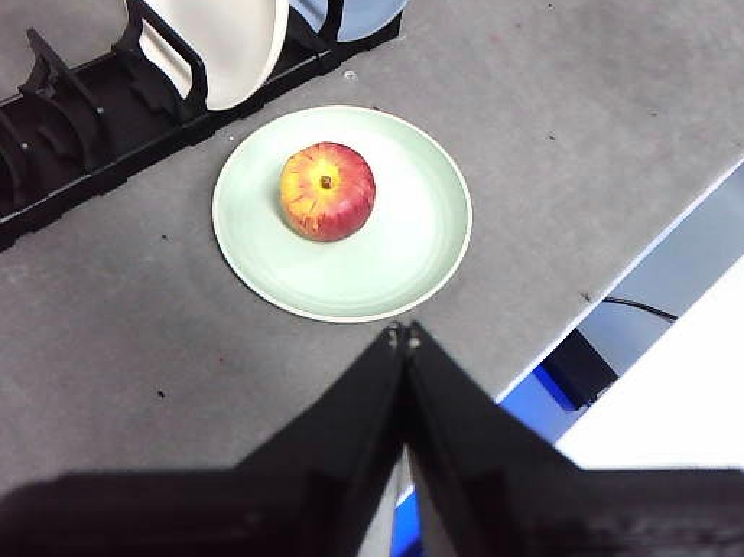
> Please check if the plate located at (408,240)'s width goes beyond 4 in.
Yes.
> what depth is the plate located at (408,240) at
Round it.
21 in.
